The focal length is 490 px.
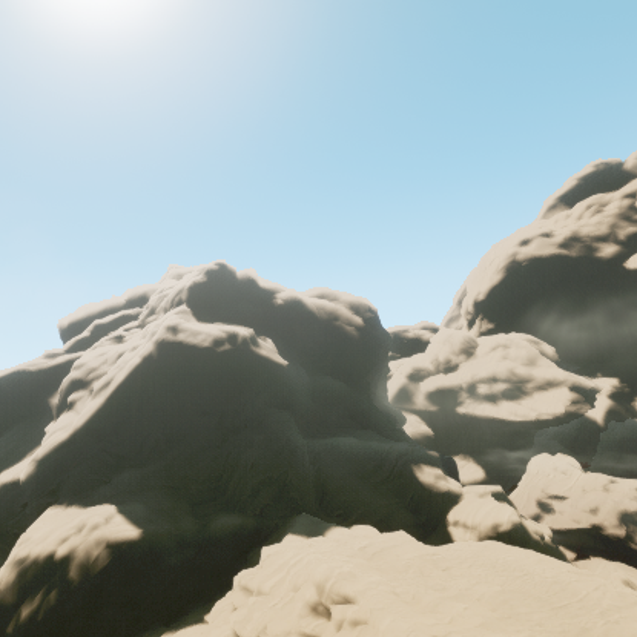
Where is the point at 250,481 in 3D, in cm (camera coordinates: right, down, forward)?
(-569, 1374, 4101)

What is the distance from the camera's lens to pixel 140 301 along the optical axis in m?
69.5

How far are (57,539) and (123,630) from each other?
7.13 meters

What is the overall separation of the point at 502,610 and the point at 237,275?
168ft

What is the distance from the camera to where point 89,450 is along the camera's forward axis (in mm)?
41627

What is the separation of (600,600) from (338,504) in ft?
72.0

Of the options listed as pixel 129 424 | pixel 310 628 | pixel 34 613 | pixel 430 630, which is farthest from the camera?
pixel 129 424

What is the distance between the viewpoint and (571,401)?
75359 millimetres

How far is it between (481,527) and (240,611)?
2376cm

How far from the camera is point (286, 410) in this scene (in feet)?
164

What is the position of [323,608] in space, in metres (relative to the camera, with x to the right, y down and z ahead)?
(0.20, 14.42, 24.29)

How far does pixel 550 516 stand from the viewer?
57.1m

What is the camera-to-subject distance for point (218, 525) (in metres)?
36.9

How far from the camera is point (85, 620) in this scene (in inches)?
1149

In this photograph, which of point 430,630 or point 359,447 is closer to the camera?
point 430,630

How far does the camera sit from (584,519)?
177 ft

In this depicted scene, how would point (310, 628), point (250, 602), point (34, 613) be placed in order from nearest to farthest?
1. point (310, 628)
2. point (250, 602)
3. point (34, 613)

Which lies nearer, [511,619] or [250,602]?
[511,619]

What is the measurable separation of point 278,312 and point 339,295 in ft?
48.6

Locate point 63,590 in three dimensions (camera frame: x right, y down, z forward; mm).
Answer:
(-15317, 16401, 29308)

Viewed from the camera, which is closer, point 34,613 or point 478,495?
point 34,613

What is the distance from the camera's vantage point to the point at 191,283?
194 ft

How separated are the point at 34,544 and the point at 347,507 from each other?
80.5ft
